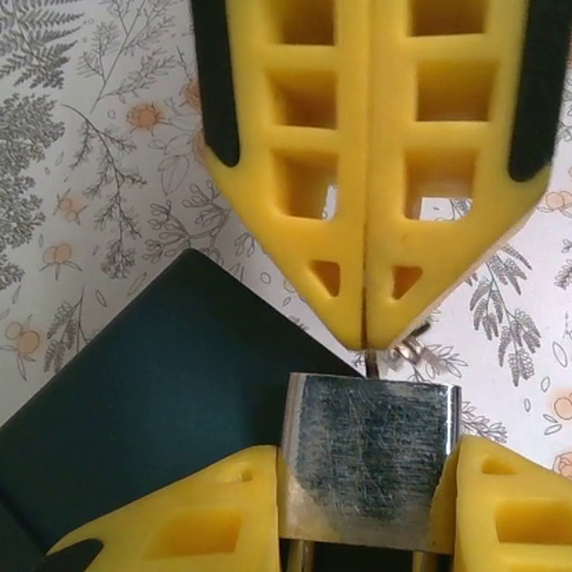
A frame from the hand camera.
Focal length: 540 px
Query: Could you tell me the width of the padlock located at (370,442)?
A: 3.8 cm
B: 2.5 cm
Result: B
Query: From where this photo was taken, how far away is the padlock located at (370,442)?
A: 8.4 cm
B: 40.2 cm
C: 18.4 cm
D: 3.9 cm
Result: A
